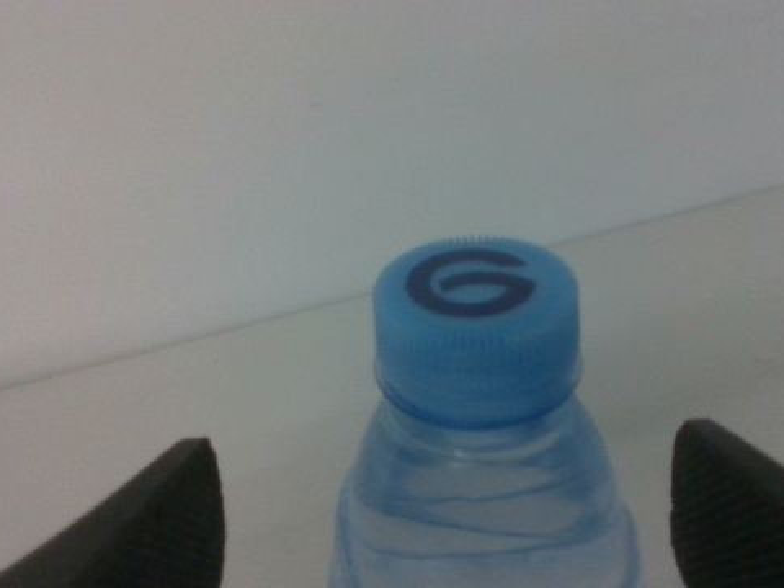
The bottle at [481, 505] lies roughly 18.1 cm from the fingertips.
